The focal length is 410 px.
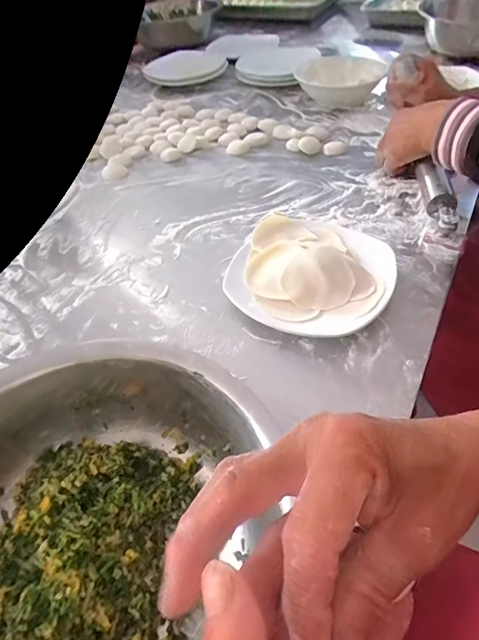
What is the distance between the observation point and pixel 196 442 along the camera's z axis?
1.107 ft

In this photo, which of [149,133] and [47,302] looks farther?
[149,133]

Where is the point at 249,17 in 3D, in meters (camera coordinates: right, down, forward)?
(0.035, -1.096, 1.483)

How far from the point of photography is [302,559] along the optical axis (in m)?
0.137

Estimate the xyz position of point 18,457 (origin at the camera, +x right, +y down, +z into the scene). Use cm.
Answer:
(-18.3, 11.4, 34.0)

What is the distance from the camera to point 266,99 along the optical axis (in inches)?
34.26

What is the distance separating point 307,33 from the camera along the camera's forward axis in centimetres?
140.5

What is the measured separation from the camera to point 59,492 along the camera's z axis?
0.961 feet

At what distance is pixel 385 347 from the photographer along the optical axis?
1.346ft

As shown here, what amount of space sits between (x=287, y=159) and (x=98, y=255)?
0.350m

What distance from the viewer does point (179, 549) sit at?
148mm

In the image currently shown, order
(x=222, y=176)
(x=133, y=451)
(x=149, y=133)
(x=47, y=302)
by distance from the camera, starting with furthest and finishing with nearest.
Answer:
(x=149, y=133), (x=222, y=176), (x=47, y=302), (x=133, y=451)

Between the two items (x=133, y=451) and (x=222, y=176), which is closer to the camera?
(x=133, y=451)

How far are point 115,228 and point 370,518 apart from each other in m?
0.534

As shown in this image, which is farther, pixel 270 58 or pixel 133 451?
pixel 270 58

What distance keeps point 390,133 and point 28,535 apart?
63.0 centimetres

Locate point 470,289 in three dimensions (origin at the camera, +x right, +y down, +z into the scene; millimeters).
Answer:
(344, -45, 610)

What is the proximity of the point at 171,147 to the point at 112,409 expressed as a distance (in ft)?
1.762

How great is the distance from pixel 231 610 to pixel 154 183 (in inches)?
25.42

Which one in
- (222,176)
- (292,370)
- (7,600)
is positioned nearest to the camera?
(7,600)

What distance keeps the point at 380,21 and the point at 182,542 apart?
1.545m

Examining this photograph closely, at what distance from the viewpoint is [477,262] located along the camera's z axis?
0.626 meters

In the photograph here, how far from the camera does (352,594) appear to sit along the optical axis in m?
0.142
